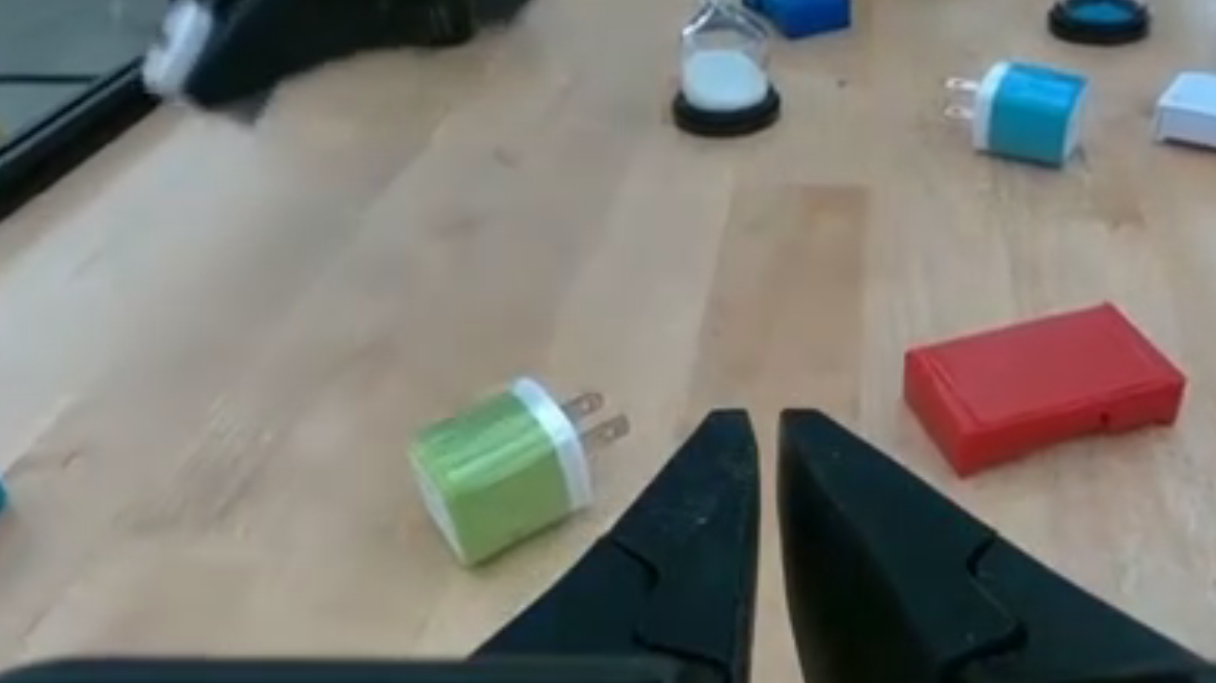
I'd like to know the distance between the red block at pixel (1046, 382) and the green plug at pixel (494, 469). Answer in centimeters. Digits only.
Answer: 13.8
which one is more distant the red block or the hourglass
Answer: hourglass
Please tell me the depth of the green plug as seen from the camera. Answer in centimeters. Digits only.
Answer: 22.8
